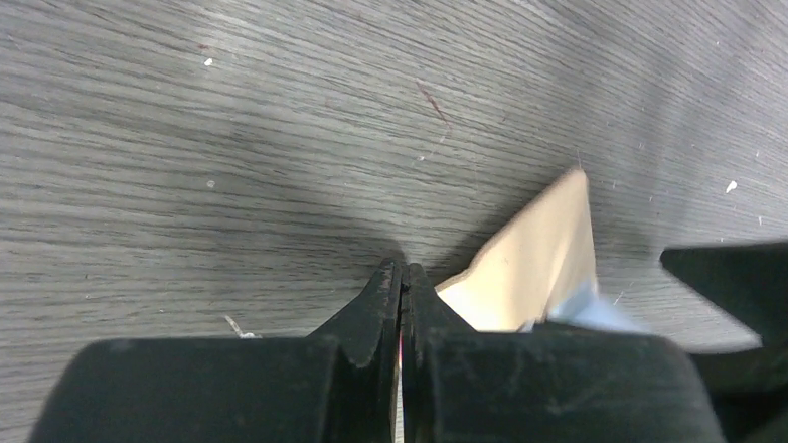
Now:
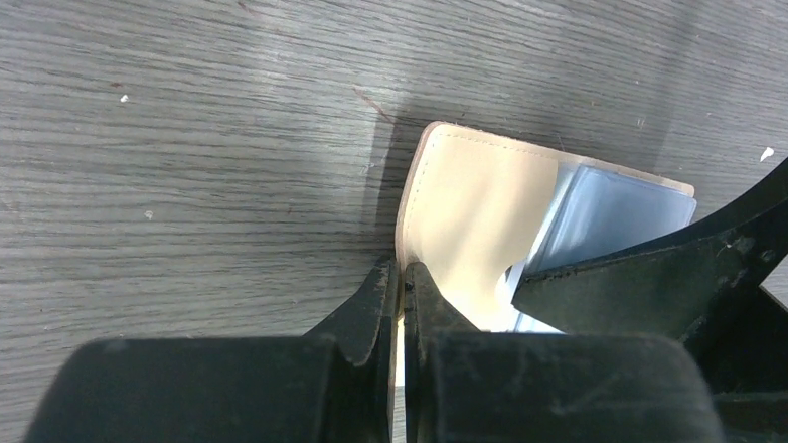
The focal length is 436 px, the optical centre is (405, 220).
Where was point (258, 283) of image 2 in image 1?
[302, 266]
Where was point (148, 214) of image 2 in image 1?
[210, 184]
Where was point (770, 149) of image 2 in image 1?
[734, 183]
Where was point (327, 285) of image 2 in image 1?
[364, 274]
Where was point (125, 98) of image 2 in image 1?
[209, 62]
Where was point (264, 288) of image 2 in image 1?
[306, 272]
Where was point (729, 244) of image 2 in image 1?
moved
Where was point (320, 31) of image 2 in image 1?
[396, 24]
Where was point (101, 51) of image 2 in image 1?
[195, 12]
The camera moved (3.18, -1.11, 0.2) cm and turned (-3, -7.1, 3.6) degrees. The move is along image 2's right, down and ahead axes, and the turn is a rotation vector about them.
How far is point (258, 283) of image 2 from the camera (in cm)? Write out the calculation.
Match in image 1: (302, 266)
Lens distortion: small
Corrected for the turn = (302, 266) rotated by (3, 7.1, -3.6) degrees = (360, 247)
Disparity in x = 360 - 258 = 102 px
Pixels from centre = 360 - 405 = -45 px
Depth = (focal length · move right - pixels from centre · move ahead) / disparity = (436 · 3.18 - (-45) · 0.2) / 102 = (1386.48 - (-9)) / 102 = 1395.48 / 102 = 13.7 cm
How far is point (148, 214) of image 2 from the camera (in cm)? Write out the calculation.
Match in image 1: (210, 184)
Lens distortion: small
Corrected for the turn = (210, 184) rotated by (3, 7.1, -3.6) degrees = (268, 173)
Disparity in x = 268 - 148 = 120 px
Pixels from centre = 268 - 405 = -137 px
Depth = (focal length · move right - pixels from centre · move ahead) / disparity = (436 · 3.18 - (-137) · 0.2) / 120 = (1386.48 - (-27.4)) / 120 = 1413.88 / 120 = 11.8 cm
